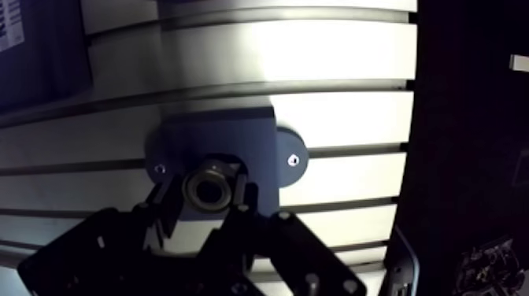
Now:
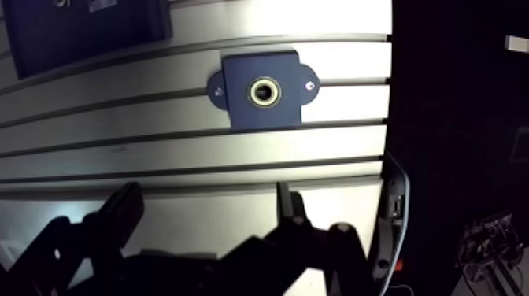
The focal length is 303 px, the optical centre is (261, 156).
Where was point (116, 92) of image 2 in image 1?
[39, 156]
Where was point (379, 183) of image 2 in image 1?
[380, 274]
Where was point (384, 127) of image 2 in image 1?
[394, 206]
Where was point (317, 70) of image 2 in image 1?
[305, 135]
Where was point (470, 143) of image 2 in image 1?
[471, 169]
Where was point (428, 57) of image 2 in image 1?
[430, 80]
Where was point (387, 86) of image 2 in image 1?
[403, 155]
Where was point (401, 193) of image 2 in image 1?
[409, 281]
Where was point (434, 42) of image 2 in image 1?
[437, 64]
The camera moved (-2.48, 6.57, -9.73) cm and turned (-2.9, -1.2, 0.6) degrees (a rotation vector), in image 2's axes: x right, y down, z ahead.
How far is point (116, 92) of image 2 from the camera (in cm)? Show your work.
Match in image 1: (39, 156)
Lens distortion: too large to triangulate
Estimated depth ≈ 31.9 cm
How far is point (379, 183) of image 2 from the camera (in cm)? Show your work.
Match in image 1: (380, 274)
Lens distortion: too large to triangulate
Estimated depth ≈ 36.6 cm
